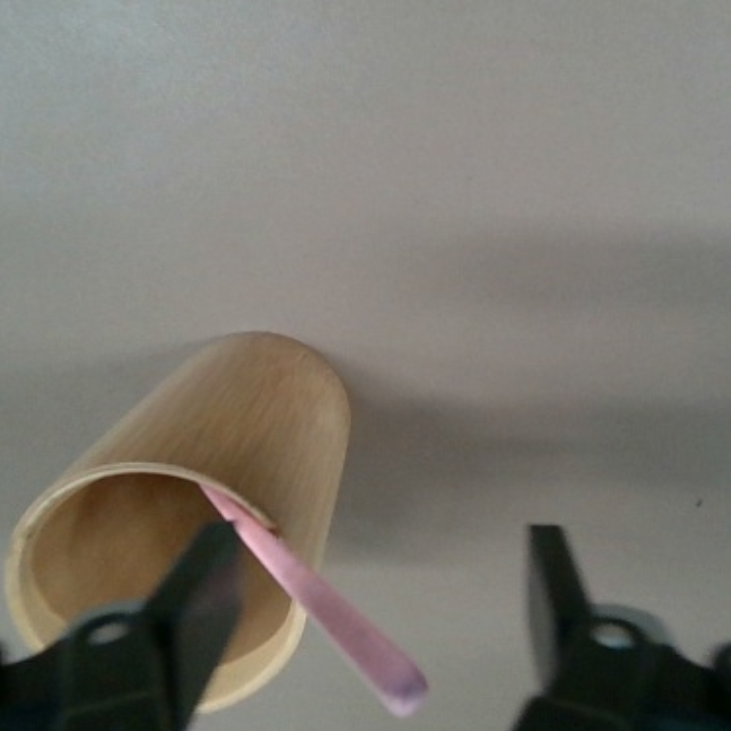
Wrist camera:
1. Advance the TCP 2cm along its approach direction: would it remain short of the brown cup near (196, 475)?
yes
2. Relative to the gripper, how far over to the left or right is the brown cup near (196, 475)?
left by 5.3cm
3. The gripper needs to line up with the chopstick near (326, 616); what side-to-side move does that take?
left by 1.3cm
